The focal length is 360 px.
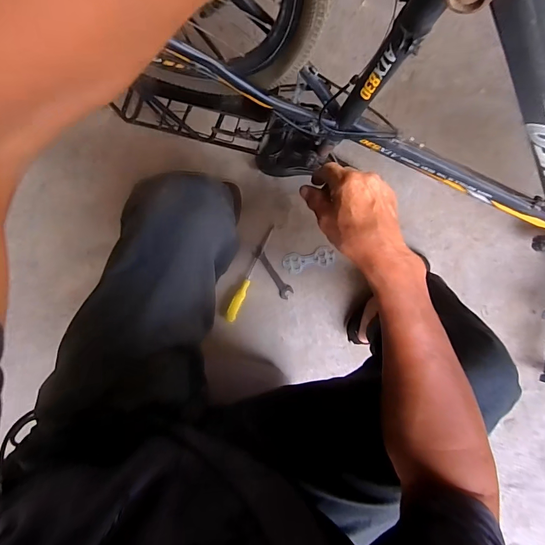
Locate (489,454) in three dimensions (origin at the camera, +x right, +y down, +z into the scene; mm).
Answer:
(191, 160, 315)

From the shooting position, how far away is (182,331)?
427 mm

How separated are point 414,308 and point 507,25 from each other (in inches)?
9.86

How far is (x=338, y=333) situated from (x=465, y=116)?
2.050ft

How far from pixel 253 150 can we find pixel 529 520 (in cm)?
108.2

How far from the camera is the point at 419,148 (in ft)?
1.972

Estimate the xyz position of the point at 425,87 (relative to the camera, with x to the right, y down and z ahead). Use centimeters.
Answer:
(38.8, -47.1, 91.1)

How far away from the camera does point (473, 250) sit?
2.865 feet

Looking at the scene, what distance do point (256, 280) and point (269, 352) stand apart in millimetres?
179

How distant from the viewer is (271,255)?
0.868 meters

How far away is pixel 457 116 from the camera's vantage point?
0.903 meters

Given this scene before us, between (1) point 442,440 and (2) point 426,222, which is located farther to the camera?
(2) point 426,222

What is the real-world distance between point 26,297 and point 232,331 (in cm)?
51.1

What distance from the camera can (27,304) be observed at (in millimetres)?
878

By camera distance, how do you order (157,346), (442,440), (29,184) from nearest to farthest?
1. (442,440)
2. (157,346)
3. (29,184)

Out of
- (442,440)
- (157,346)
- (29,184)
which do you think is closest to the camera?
(442,440)

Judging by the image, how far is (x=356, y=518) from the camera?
15.06 inches

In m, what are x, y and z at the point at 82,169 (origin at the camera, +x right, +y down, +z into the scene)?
(-0.462, -0.251, 0.870)

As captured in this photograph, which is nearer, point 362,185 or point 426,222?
point 362,185

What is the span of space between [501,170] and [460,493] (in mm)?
818

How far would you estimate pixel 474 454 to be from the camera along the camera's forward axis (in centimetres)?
30.8

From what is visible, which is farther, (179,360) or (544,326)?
(544,326)

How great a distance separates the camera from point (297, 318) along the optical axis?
0.870 meters
